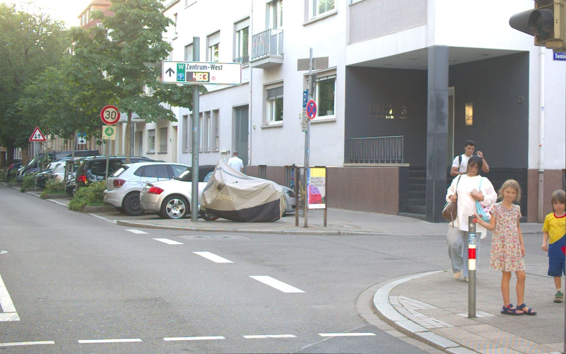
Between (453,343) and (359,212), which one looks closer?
(453,343)

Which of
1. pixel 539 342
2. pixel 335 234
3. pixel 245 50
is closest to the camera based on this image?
pixel 539 342

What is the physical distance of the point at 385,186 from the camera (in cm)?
2602

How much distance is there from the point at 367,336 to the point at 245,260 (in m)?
5.89

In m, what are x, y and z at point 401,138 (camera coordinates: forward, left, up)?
(28.63, -3.40, 0.98)

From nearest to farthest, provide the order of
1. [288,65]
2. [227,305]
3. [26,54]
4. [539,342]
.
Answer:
[539,342] → [227,305] → [288,65] → [26,54]

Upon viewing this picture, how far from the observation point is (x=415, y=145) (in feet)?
94.3

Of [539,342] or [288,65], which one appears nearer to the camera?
[539,342]

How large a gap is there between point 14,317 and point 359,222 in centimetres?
1422

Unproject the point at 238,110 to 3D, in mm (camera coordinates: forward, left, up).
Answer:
(39771, 1684, 2448)

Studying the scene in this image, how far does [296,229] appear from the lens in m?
20.6

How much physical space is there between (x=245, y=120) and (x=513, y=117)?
1612cm

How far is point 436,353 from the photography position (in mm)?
8202

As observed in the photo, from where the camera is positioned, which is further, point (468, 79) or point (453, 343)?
point (468, 79)

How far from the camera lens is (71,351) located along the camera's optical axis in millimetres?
7776

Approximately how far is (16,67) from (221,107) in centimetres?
2252

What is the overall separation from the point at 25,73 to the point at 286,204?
43.3 metres

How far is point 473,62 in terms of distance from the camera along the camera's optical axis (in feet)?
87.9

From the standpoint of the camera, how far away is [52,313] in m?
9.55

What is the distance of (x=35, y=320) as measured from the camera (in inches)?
363

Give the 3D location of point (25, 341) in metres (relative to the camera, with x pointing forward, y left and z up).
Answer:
(8.26, 2.09, -1.36)

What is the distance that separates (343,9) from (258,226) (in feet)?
33.3

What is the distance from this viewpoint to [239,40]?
1565 inches
